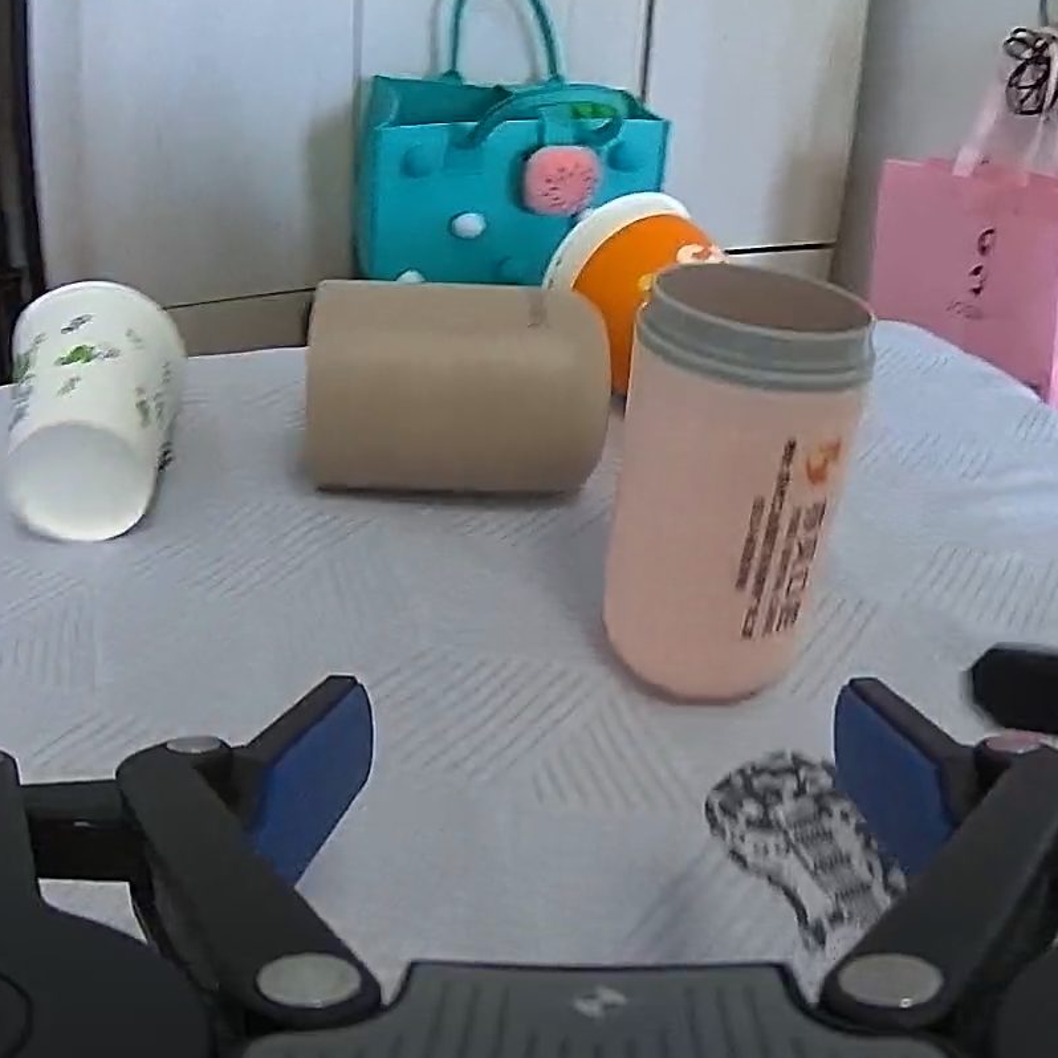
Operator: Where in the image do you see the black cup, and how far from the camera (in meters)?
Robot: The camera can't see the black cup from here.
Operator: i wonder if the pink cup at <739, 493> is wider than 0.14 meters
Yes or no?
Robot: No
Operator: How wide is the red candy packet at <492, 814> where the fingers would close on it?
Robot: I can't spot any red candy packet.
